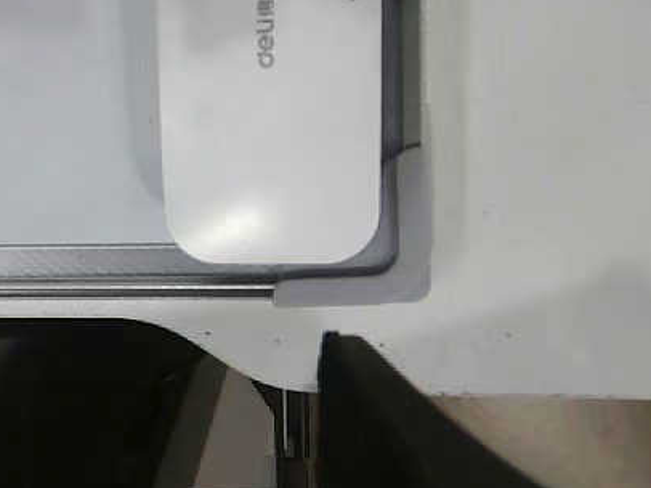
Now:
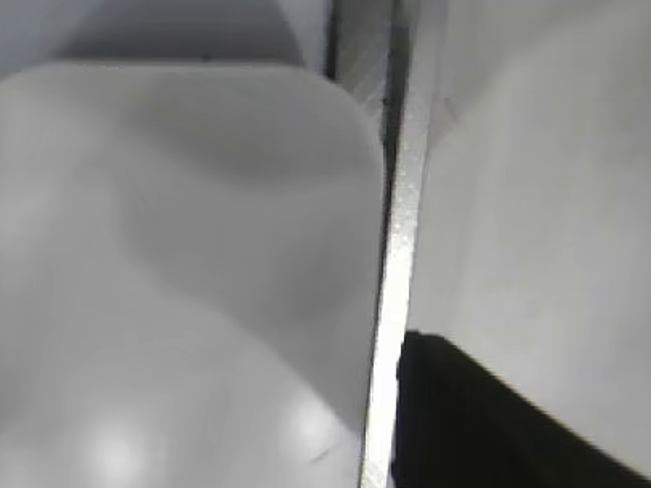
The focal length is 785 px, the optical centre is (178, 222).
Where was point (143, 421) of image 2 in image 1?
out of view
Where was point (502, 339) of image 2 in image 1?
[502, 31]
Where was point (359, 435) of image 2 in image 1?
out of view
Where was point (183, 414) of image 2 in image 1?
out of view
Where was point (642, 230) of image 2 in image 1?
out of view
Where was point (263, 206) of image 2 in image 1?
out of view
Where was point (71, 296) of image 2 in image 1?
out of view
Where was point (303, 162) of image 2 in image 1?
out of view
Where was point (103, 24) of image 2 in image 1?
out of view
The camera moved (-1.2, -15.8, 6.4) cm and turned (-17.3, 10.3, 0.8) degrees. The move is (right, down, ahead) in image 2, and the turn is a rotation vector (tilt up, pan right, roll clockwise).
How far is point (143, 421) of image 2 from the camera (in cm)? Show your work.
Match in image 1: out of view, so can't triangulate
Depth by eye ≈ 12.1 cm
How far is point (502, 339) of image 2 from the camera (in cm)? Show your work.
Match in image 1: (502, 31)
Lens distortion: small
With the camera's turn undone = (502, 31) rotated by (17.3, -10.3, -0.8) degrees = (371, -233)
Disparity in y = -233 - 339 = -572 px
Pixels from centre = -233 - 222 = -455 px
Depth = (focal length * move down - pixels from centre * move ahead) / disparity = (785 * (-15.8) - (-455) * 6.4) / (-572) = (-12403 - (-2912)) / (-572) = -9491 / (-572) = 16.6 cm
